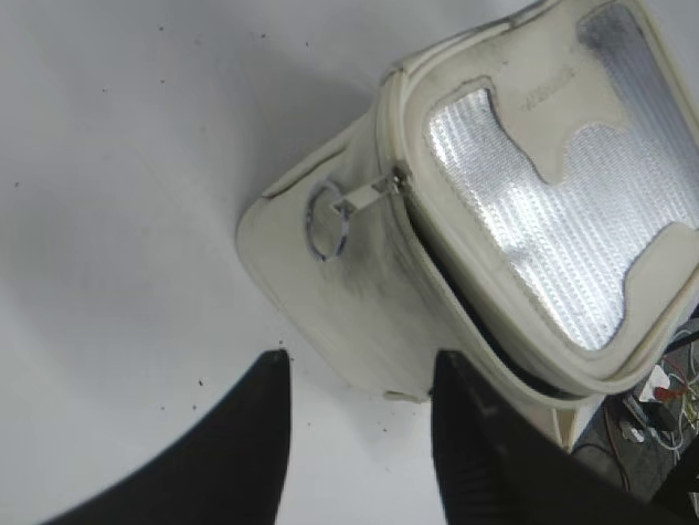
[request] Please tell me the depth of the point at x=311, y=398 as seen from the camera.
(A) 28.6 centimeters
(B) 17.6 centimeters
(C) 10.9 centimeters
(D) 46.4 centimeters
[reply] (A) 28.6 centimeters
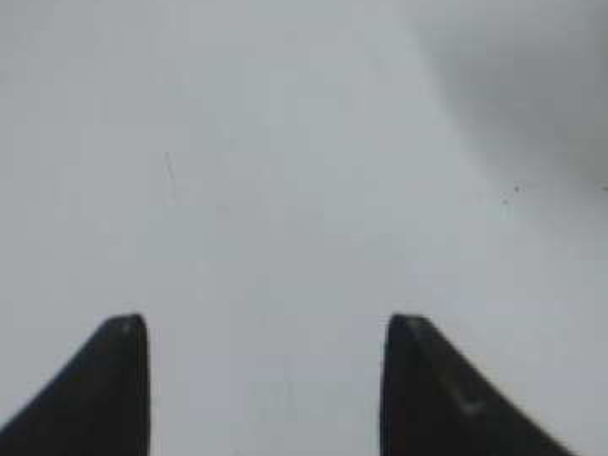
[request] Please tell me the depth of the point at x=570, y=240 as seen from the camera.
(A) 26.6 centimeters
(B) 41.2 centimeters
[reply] (B) 41.2 centimeters
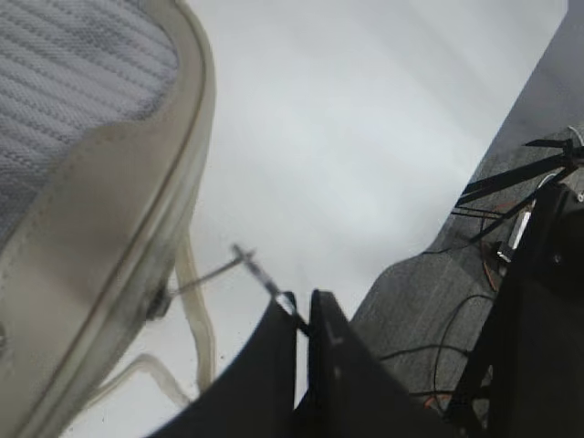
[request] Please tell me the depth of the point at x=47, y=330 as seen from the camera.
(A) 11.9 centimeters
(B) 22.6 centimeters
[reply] (B) 22.6 centimeters
